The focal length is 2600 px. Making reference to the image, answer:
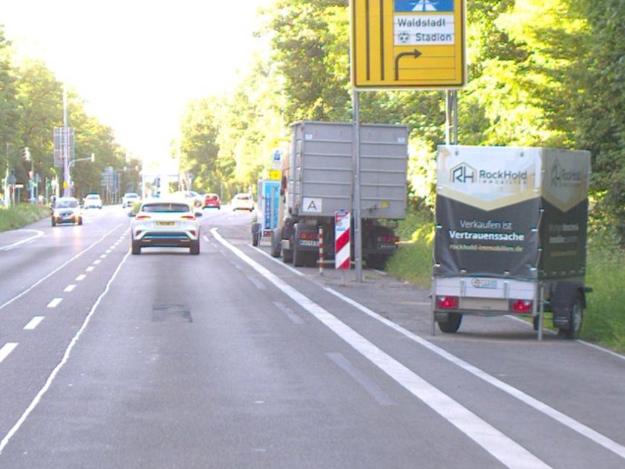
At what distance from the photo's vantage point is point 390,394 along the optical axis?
20.7m

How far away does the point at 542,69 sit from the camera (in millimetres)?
71525

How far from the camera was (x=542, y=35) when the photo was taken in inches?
2602

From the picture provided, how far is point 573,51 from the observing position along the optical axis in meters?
64.2

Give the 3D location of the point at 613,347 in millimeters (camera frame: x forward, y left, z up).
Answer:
(28440, -3269, -1223)

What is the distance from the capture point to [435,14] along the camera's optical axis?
155 feet

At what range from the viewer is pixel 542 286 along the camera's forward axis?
94.4 ft

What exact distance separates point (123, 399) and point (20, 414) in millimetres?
1495

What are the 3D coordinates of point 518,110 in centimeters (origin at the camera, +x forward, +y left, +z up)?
(7089, -558, 333)

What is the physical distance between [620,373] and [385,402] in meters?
4.88

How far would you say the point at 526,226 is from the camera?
2883cm

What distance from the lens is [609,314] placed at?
102 feet

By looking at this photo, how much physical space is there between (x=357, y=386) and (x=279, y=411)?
2.60 metres

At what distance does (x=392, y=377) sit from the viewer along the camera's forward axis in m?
22.7

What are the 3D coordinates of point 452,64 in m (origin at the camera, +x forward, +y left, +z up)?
(47.22, -2.54, 3.06)

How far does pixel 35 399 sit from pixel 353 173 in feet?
120
